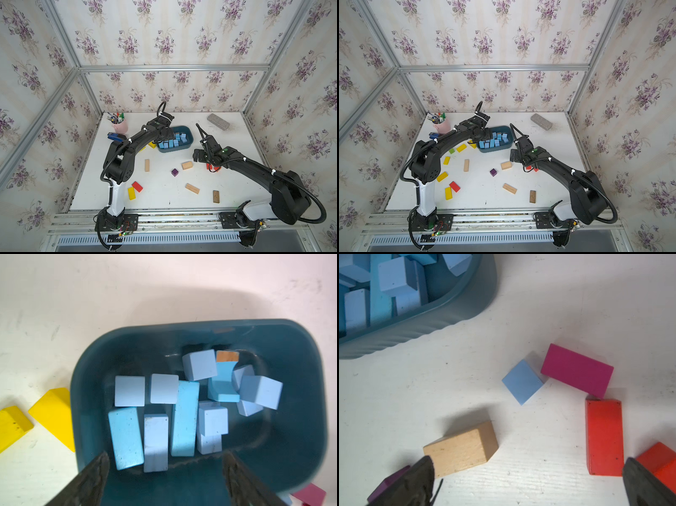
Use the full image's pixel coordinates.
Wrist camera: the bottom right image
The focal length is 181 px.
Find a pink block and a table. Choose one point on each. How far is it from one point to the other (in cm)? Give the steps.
Pink block: at (577, 370), depth ≈ 16.5 cm
Table: at (660, 289), depth ≈ 17.1 cm
Difference in the image plane ≈ 10.8 cm
Depth difference = 17.1 - 16.5 = 0.6 cm
Total distance = sqrt(difference in the image plane^2 + depth difference^2) = sqrt(10.8^2 + 0.6^2) = 10.8 cm
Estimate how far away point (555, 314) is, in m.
0.19
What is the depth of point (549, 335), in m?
0.18
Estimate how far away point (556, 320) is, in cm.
18.5
